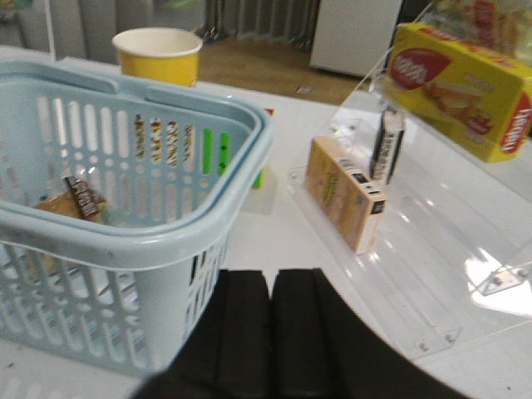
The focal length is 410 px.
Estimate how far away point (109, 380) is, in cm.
35.5
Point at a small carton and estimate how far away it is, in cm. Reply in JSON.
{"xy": [470, 91], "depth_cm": 42.3}
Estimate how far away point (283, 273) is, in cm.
11.0
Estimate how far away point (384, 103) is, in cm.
54.9
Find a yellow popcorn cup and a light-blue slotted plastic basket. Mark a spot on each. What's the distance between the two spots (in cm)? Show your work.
Yellow popcorn cup: pixel (163, 54), depth ≈ 52.4 cm
Light-blue slotted plastic basket: pixel (160, 151), depth ≈ 44.3 cm
Difference in the image plane ≈ 13.2 cm
Depth difference = 52.4 - 44.3 = 8.1 cm
Distance = sqrt(difference in the image plane^2 + depth difference^2) = sqrt(13.2^2 + 8.1^2) = 15.5 cm
